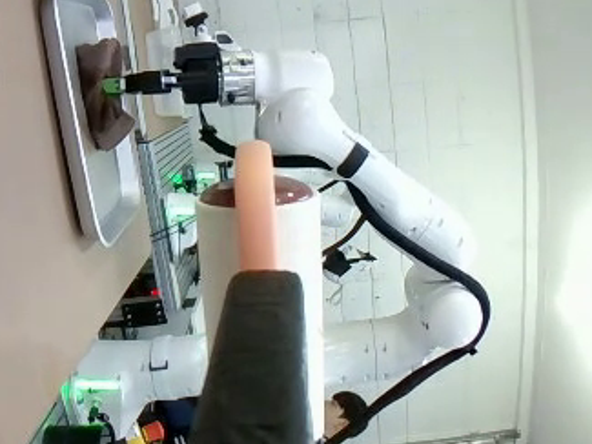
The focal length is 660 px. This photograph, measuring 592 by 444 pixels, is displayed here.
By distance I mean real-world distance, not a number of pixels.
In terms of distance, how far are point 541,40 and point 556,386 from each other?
1.98 metres

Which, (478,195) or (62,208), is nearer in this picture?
(62,208)

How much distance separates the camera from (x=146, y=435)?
124.1cm

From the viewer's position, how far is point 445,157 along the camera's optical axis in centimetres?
387.4

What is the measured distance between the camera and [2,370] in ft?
1.82

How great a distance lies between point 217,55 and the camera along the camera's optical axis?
94.3cm

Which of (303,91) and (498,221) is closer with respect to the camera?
(303,91)

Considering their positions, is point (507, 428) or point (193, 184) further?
point (507, 428)

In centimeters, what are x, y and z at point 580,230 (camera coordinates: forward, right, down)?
(327.9, 150.1, 2.0)

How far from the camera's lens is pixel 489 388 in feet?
13.78

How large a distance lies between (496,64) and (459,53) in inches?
9.07

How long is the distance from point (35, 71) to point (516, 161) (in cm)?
354.2

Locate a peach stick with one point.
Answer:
(254,197)

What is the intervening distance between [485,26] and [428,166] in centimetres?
90.7

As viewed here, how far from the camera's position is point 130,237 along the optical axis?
1.10m

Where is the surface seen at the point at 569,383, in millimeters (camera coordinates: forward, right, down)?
(3470, 1571, 874)

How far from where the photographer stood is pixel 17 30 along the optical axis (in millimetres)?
675

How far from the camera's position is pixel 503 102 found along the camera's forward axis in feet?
12.42
